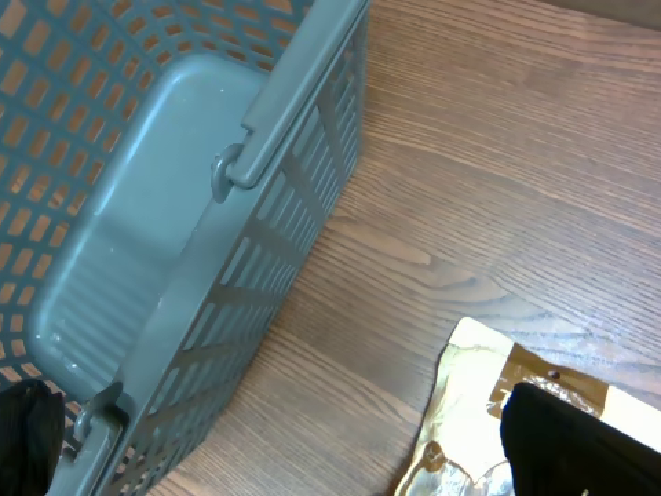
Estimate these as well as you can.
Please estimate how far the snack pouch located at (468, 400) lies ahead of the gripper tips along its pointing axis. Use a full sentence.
In the pointing direction, the distance still to close between the jaws and the snack pouch located at (468, 400) is 18.7 centimetres.
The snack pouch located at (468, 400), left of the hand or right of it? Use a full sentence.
Aligning the TCP with the snack pouch located at (468, 400) requires a shift to the right.
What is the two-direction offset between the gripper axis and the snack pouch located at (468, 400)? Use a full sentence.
To center the snack pouch located at (468, 400) on the tool axis, the gripper moves 15.3 centimetres right and 18.3 centimetres down.
